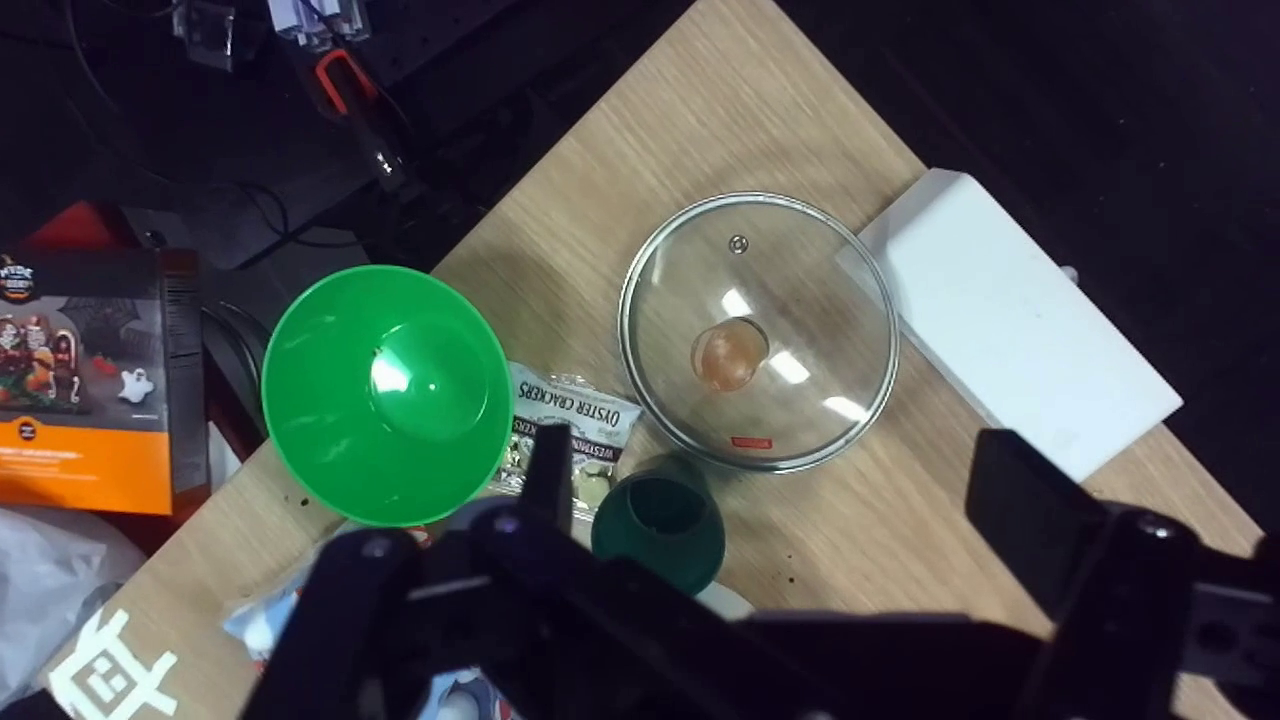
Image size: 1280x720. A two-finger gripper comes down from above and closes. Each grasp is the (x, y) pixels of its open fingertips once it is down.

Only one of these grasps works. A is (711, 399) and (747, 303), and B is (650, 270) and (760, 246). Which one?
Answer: A

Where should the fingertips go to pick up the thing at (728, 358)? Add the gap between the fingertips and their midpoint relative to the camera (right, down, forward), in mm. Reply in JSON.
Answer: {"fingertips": [[675, 357], [786, 339]], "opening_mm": 64, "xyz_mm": [52, -9, 425]}

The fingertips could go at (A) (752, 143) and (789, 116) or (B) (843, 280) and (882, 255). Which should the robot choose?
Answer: B

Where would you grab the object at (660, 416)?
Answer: [[848, 291], [890, 270]]

